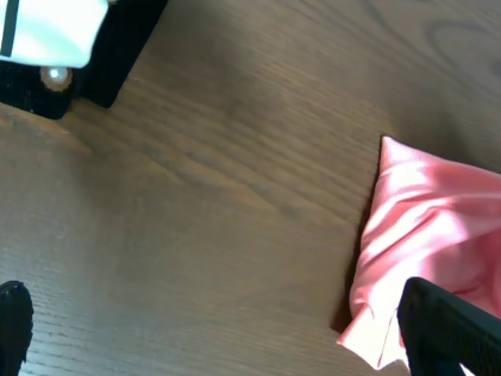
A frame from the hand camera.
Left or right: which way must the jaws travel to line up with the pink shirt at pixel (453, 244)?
From what I can see, right.
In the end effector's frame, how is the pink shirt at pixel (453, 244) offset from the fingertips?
It's 24.0 cm right, 16.4 cm down and 23.0 cm forward.
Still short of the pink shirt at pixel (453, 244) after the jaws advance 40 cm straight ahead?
no
